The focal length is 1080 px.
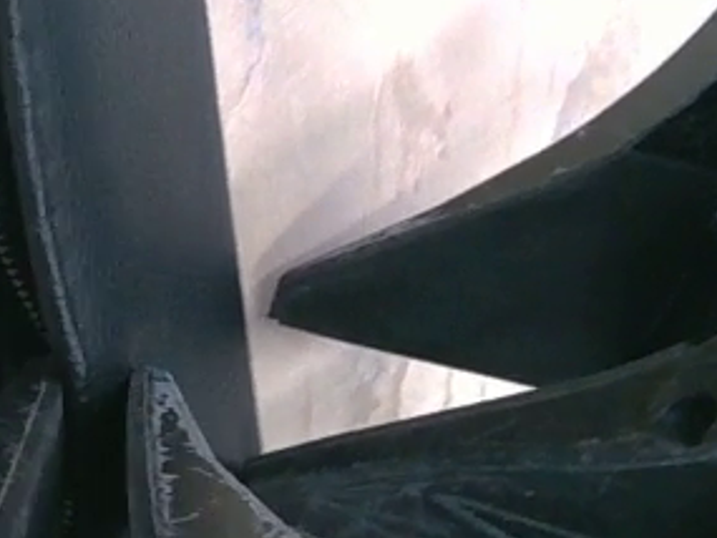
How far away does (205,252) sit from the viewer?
191 mm

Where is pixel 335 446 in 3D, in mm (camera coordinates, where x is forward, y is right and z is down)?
(188, -5, 30)

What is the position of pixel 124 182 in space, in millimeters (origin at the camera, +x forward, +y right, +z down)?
(155, -34, -13)

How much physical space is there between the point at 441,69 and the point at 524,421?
5.85 inches

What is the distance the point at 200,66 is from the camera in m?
0.19

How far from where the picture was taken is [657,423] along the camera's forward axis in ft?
0.54

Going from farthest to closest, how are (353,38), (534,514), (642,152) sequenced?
(353,38) > (642,152) > (534,514)

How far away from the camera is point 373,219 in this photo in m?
0.28

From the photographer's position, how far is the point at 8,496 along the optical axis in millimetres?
92

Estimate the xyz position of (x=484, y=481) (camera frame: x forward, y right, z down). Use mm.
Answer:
(180, 19, 33)

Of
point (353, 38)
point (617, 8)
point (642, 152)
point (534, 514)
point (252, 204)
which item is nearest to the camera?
point (534, 514)

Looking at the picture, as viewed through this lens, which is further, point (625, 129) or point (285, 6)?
point (285, 6)

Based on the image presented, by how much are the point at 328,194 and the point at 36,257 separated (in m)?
0.14

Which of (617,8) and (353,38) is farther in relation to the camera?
(617,8)

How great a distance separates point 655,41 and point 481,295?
0.698 ft

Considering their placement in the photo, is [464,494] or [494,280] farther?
[494,280]

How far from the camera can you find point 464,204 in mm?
226

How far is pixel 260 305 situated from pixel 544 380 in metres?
0.06

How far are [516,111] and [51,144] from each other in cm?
22.5

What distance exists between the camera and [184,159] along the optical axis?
182 mm

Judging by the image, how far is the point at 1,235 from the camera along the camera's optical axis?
130mm

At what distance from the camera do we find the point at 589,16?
1.210ft

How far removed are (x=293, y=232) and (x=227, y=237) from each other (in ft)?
0.17
